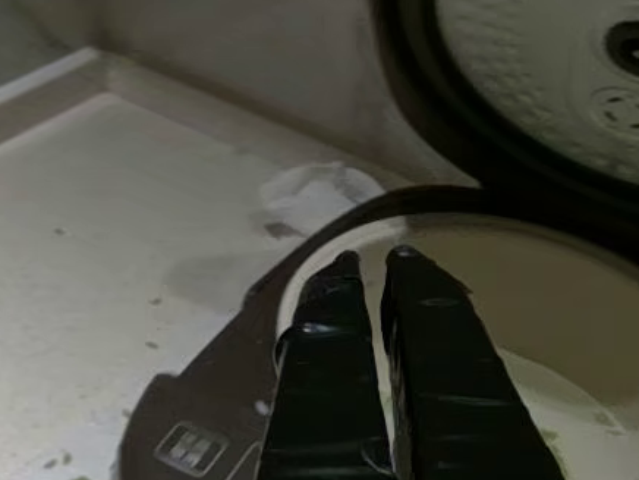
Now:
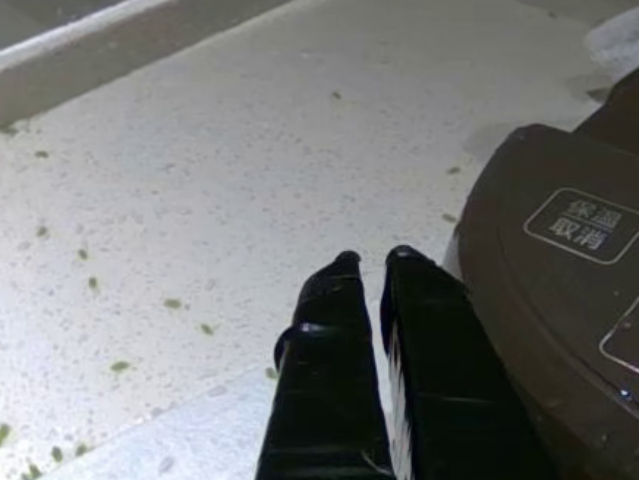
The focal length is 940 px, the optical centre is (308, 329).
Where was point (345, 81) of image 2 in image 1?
[66, 217]
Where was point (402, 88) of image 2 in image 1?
[115, 224]
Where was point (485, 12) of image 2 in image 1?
[186, 149]
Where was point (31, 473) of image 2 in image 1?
out of view
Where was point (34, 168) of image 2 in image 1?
out of view
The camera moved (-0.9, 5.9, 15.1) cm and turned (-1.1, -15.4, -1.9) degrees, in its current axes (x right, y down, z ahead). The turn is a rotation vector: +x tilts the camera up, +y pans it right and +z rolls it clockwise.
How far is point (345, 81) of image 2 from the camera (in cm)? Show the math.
Same point in image 1: (66, 217)
Lens distortion: small
Without the rotation = (66, 217) rotated by (1.1, 15.4, 1.9) degrees = (327, 199)
Parallax in y = 199 - 81 = 118 px
Pixels from centre = 199 - 329 = -130 px
Depth = (focal length * move down - pixels from centre * move ahead) / parallax = (940 * 5.9 - (-130) * 15.1) / 118 = (5546 - (-1963)) / 118 = 7509 / 118 = 63.6 cm
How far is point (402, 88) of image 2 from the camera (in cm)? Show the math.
Same point in image 1: (115, 224)
Lens distortion: small
Without the rotation = (115, 224) rotated by (1.1, 15.4, 1.9) degrees = (374, 206)
Parallax in y = 206 - 88 = 118 px
Pixels from centre = 206 - 329 = -123 px
Depth = (focal length * move down - pixels from centre * move ahead) / parallax = (940 * 5.9 - (-123) * 15.1) / 118 = (5546 - (-1857.3)) / 118 = 7403.3 / 118 = 62.7 cm
